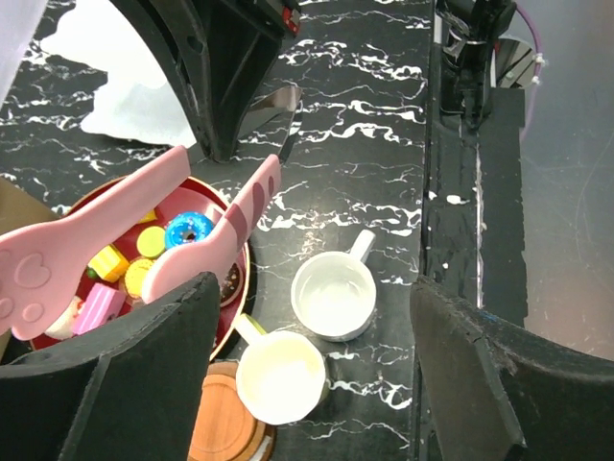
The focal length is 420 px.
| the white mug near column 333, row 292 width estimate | 9 cm |
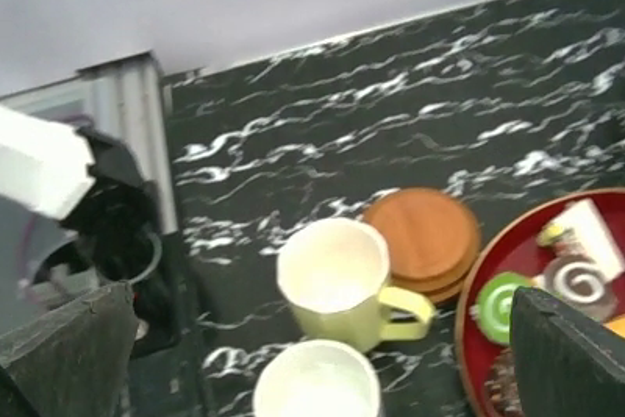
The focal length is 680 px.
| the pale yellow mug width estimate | 8 cm |
